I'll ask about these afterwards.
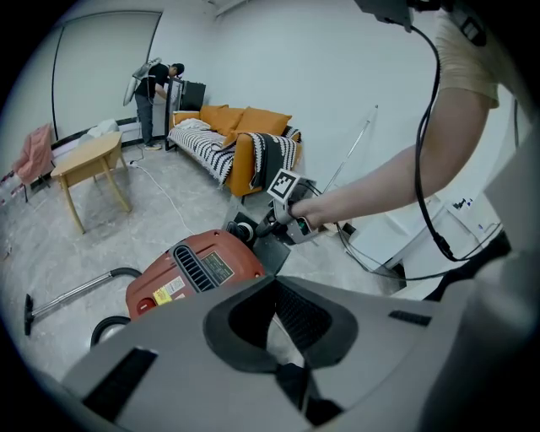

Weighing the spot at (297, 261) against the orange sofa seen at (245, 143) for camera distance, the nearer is the orange sofa seen at (245, 143).
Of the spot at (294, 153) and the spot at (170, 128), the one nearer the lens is the spot at (294, 153).
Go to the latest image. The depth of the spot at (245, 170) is 75.0 cm.
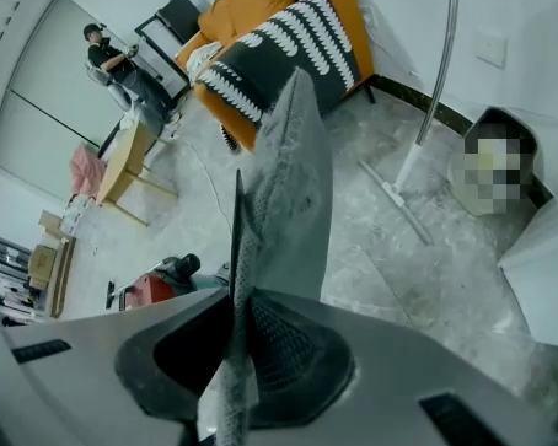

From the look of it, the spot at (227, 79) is 43.7 cm from the camera.
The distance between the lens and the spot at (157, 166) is 164.5 cm.
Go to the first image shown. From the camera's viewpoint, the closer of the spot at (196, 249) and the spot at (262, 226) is the spot at (196, 249).
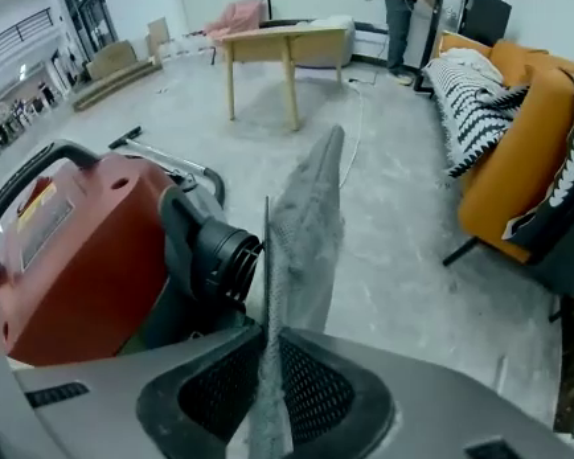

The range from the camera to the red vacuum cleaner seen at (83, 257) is 7.2 cm.
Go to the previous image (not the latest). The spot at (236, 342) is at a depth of 9.8 cm.
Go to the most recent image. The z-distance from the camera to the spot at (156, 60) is 276.3 cm.
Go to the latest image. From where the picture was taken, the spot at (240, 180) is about 75.7 cm away.
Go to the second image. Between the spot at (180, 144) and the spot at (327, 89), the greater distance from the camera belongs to the spot at (180, 144).
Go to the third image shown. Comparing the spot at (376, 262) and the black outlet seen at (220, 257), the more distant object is the spot at (376, 262).
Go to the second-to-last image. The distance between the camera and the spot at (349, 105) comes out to 86.5 cm.
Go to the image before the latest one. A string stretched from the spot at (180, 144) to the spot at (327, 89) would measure 157.1 cm.
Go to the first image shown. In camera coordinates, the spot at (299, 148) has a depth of 108.4 cm.
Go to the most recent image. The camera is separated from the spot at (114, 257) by 8.8 cm.
